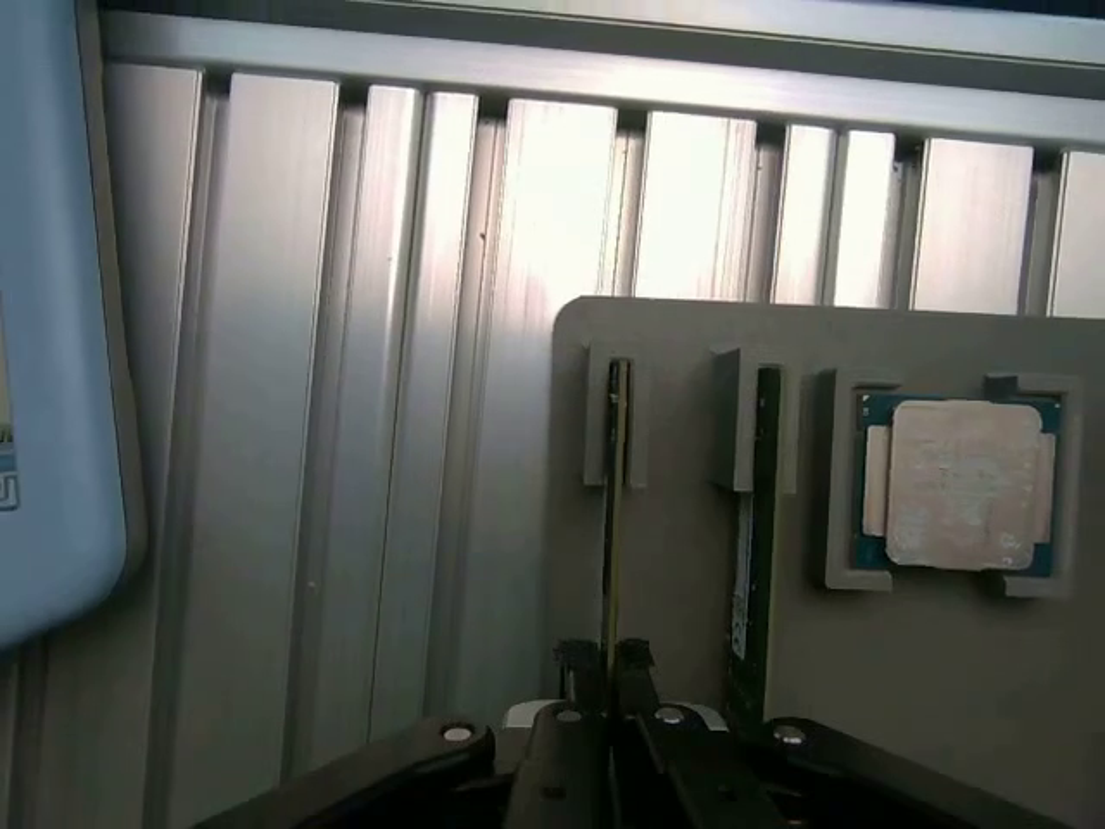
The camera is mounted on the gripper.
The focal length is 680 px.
The grey holder at (x=933, y=689) is how far from the camera? Measure in millimeters.
188 millimetres
The chip at (x=964, y=484) is how far from the camera? Measure in millimeters.
174 millimetres
The table at (x=346, y=432) is how far from the camera? Measure in millimeters.
193 millimetres
Ignore everything else; how wide is the chip at (x=964, y=484)? Measure in millimeters.
51 millimetres
